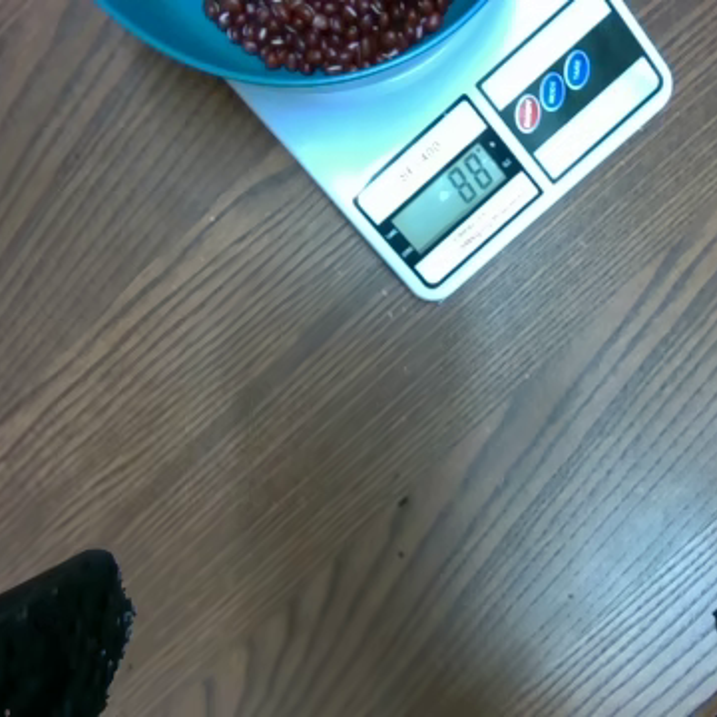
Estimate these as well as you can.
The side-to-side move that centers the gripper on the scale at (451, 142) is 0.4 centimetres to the right.
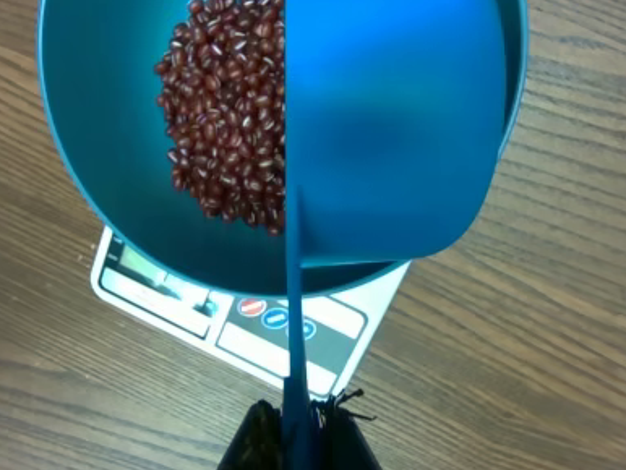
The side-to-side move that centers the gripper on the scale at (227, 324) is 4.8 centimetres to the left.
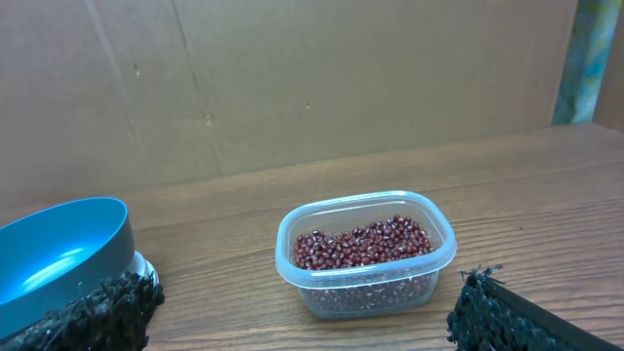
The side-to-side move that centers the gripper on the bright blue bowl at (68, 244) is 29.1 centimetres to the left.
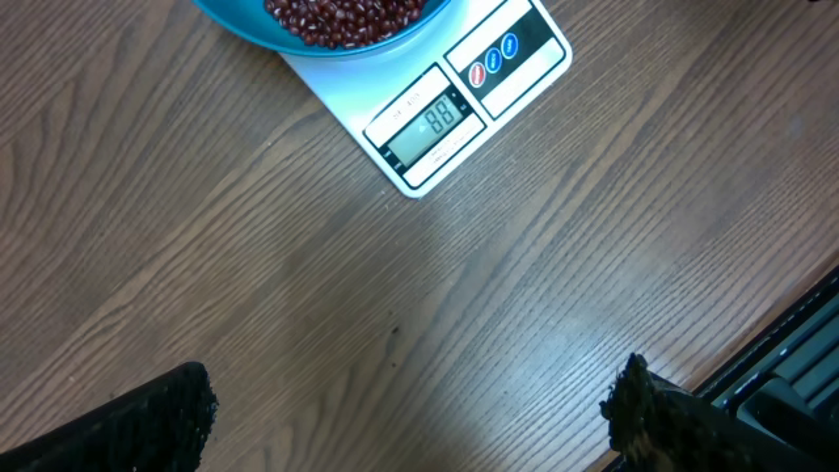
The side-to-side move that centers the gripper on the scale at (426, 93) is 0.4 centimetres to the right.
